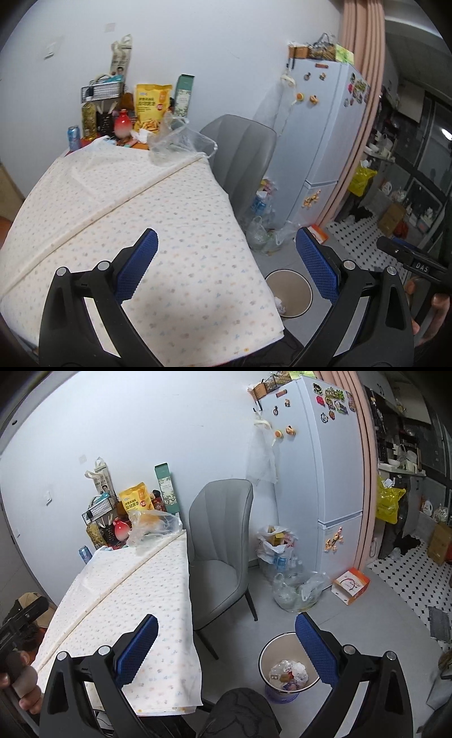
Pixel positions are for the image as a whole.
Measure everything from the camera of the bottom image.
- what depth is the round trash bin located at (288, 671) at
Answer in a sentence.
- From the look of it, the round trash bin located at (288, 671) is 64.1 cm from the camera.
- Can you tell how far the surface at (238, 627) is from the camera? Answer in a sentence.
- From the look of it, the surface at (238, 627) is 114.5 cm from the camera.
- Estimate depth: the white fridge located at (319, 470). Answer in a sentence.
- The depth of the white fridge located at (319, 470) is 69.8 cm.
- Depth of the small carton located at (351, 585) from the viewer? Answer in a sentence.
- From the viewpoint of this photo, the small carton located at (351, 585) is 101.0 cm away.
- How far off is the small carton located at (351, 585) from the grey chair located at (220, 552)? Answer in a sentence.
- Taking depth into account, the grey chair located at (220, 552) and the small carton located at (351, 585) are 96.7 cm apart.
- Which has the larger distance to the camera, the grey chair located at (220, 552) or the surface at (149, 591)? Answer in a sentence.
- Of the grey chair located at (220, 552) and the surface at (149, 591), the more remote from the camera is the grey chair located at (220, 552).
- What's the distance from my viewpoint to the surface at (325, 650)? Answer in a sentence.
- The camera is separated from the surface at (325, 650) by 6.9 cm.
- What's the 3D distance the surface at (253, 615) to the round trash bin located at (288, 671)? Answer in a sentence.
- The surface at (253, 615) and the round trash bin located at (288, 671) sit about 58.0 cm from each other.
